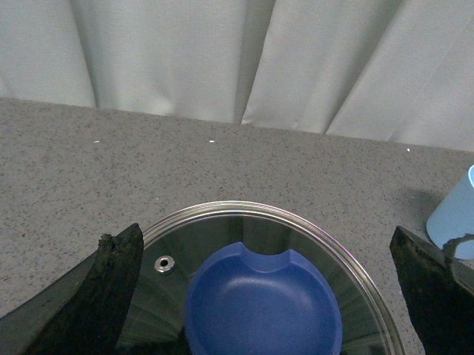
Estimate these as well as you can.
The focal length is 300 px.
What do the fingertips have to move, sideways, up/down and forward/back, to reach the blue knob located at (262, 310)? Roughly is fine. The move is 1 millimeter left, 30 millimeters down and 8 millimeters back.
